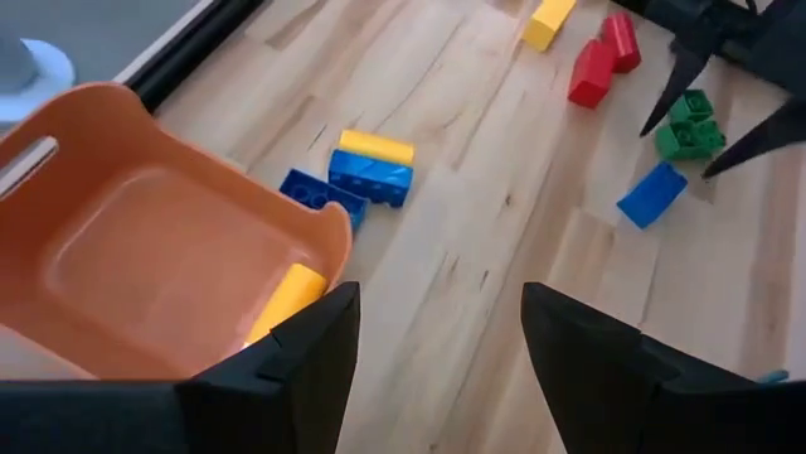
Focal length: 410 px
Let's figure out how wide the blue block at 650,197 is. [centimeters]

Roughly 3.2 cm

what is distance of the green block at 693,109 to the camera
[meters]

Roughly 0.419 m

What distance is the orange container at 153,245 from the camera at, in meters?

Roughly 0.296 m

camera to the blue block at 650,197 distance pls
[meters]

Roughly 0.370 m

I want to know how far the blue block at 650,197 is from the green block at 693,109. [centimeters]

Roughly 13.1 cm

